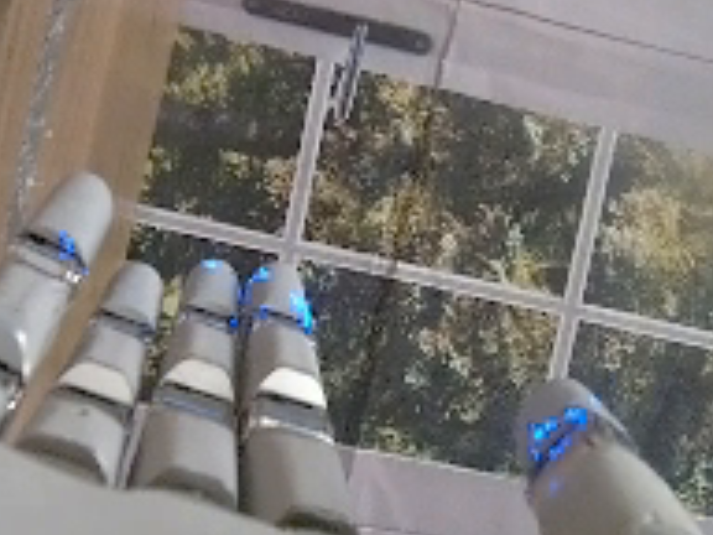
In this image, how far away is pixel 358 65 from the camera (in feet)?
1.811

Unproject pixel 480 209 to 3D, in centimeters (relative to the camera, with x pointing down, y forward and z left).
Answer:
(-3.5, 56.7, -8.2)

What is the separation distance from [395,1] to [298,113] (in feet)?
0.302

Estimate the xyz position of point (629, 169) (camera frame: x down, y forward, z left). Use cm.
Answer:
(-6.1, 57.8, -18.3)

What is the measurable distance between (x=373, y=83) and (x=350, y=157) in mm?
47

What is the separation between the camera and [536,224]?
1.879ft

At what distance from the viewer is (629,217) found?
580 mm

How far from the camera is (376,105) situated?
55.4 centimetres

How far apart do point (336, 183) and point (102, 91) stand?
21.6 cm

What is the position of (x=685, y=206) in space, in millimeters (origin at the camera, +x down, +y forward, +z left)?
(-38, 584, -223)

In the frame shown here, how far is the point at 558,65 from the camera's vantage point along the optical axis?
56.8cm

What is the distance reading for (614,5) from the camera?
570mm

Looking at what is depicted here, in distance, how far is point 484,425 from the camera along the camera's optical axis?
575mm

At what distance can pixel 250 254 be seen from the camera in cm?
55.0

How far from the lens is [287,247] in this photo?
553 millimetres
